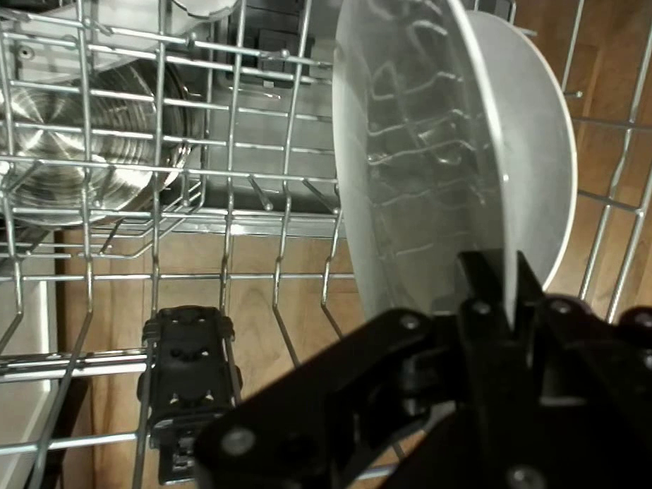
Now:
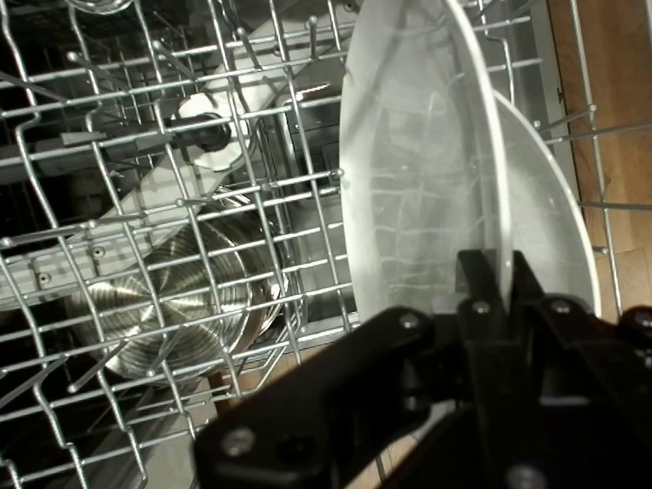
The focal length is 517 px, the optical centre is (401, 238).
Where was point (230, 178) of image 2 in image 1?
[198, 27]
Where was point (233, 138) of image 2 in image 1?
out of view
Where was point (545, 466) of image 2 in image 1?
on the gripper
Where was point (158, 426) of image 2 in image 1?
out of view
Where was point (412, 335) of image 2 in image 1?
on the gripper
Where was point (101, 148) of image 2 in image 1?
out of view
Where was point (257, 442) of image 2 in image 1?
on the gripper
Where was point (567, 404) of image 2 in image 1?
on the gripper
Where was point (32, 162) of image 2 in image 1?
out of view
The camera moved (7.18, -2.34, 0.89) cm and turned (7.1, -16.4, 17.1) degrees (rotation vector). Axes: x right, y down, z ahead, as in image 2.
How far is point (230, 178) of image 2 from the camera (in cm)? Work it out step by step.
In image 1: (198, 27)
Lens distortion: small
Without the rotation = (198, 27) rotated by (-7.1, 16.4, -17.1) degrees = (320, 151)
Disparity in x = 320 - 230 = 90 px
Pixels from centre = 320 - 401 = -81 px
Depth = (focal length * move right - pixels from centre * move ahead) / disparity = (517 * 7.18 - (-81) * 0.89) / 90 = (3712.06 - (-72.09)) / 90 = 3784.15 / 90 = 42.0 cm
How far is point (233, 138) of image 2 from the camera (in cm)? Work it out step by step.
In image 1: out of view, so can't triangulate
Depth by eye: about 38.6 cm
